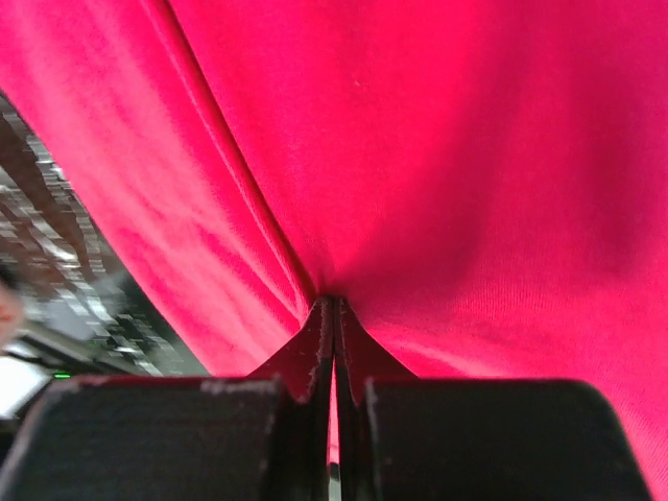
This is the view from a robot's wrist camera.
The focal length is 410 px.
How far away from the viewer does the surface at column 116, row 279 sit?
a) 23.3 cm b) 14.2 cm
a)

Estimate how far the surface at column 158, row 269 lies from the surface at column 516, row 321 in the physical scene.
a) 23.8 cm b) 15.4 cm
b)

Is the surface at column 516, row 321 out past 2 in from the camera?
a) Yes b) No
a)

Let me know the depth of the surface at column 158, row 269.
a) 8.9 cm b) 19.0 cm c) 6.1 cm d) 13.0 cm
b)

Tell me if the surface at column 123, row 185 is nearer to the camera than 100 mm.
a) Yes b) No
b)

